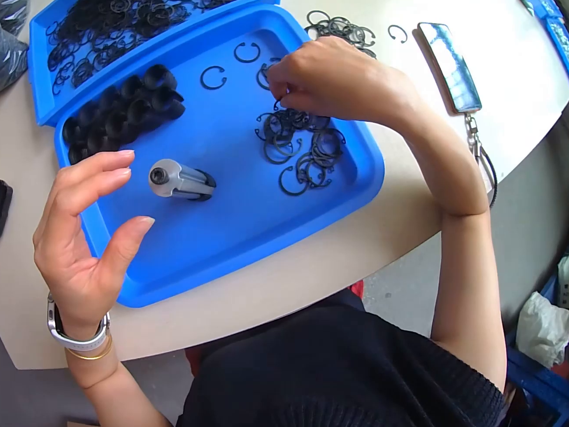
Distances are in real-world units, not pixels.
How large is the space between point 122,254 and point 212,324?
8.74 inches

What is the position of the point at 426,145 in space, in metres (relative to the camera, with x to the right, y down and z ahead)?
(0.132, -0.056, 0.213)

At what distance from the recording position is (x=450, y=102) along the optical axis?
1.114 feet

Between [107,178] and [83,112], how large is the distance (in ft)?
0.827

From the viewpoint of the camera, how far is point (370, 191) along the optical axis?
30.3cm

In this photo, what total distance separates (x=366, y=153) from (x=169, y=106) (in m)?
0.251

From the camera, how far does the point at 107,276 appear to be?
143 millimetres

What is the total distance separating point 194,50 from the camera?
12.26 inches

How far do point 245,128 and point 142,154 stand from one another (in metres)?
0.139

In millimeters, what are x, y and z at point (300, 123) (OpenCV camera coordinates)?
(23, -109, 319)

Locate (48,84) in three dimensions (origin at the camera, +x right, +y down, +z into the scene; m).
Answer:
(-0.387, -0.215, 0.279)

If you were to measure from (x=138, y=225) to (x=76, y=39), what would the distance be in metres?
0.422

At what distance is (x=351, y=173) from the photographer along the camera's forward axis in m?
0.334

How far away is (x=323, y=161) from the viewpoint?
1.079 feet

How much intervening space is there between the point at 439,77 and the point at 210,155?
37.5 cm

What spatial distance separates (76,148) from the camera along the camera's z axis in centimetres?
26.8

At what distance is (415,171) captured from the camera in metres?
0.338

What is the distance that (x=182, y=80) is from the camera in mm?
311
